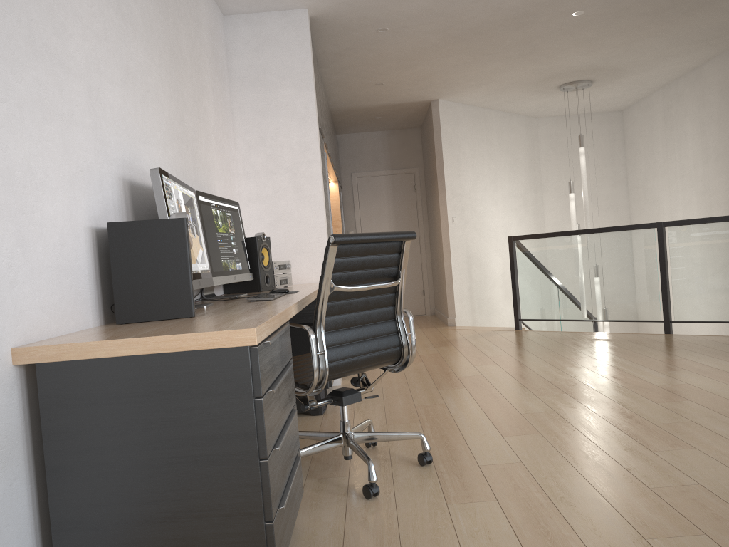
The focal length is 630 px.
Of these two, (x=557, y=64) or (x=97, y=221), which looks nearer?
(x=97, y=221)

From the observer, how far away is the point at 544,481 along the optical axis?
7.84 ft

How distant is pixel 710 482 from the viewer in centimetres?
225

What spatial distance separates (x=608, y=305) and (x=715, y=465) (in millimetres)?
3768

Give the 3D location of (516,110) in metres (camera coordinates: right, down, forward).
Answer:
(2.04, -2.18, 8.46)

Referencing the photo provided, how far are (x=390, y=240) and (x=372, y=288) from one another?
0.20m

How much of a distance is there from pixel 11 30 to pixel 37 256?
589mm

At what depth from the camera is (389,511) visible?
7.31 ft

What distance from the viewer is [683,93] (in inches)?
289

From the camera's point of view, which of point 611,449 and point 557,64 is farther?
point 557,64

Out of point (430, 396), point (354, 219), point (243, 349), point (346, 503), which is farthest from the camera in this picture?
point (354, 219)

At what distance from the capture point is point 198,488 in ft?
5.04

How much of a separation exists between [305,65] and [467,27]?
1505 mm

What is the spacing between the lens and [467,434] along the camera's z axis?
308 centimetres

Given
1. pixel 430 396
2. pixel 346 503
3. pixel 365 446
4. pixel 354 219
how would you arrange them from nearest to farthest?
pixel 346 503 → pixel 365 446 → pixel 430 396 → pixel 354 219

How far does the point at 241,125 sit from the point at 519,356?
2813 mm

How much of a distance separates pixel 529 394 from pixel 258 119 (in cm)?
263

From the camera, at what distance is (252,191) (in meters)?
4.52

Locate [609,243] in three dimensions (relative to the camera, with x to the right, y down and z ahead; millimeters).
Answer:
(2310, -286, 5964)

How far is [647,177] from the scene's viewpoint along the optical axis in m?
8.42

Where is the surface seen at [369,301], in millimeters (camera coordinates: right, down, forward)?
(19, 114, 2563)

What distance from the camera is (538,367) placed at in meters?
4.61

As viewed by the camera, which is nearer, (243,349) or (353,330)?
(243,349)
